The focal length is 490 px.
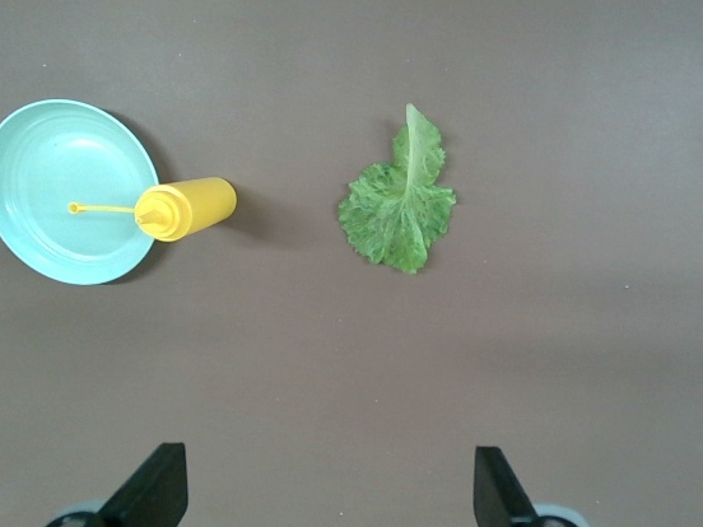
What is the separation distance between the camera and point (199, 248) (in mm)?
570

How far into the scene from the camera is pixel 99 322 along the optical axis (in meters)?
0.600

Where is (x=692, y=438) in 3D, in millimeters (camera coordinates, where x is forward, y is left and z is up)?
(572, -413, -212)

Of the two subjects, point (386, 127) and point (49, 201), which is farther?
point (49, 201)

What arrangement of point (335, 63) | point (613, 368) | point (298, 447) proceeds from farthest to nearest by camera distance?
point (298, 447)
point (613, 368)
point (335, 63)

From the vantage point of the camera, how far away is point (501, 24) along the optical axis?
49.5 cm

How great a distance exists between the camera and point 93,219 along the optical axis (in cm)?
56.6

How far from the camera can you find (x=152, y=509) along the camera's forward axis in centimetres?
12.6

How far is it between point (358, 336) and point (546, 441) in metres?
0.266

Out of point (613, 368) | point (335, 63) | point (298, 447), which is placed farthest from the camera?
point (298, 447)

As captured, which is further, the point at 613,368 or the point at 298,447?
the point at 298,447

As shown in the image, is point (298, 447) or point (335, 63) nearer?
point (335, 63)

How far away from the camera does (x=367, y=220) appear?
54.2 centimetres

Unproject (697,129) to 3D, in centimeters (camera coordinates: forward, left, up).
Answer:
(49.9, -35.8, 13.9)

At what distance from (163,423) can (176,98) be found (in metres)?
0.392

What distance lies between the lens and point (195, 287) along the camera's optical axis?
58.1cm

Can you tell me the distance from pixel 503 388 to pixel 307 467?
0.873ft

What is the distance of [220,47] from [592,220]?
0.436 m

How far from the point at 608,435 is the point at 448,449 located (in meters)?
0.194

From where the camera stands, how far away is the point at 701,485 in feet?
1.914

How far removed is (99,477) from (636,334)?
0.697 m

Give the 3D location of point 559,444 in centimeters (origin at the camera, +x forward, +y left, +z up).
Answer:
(58.7, -25.6, -22.3)

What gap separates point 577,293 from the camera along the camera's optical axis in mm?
546
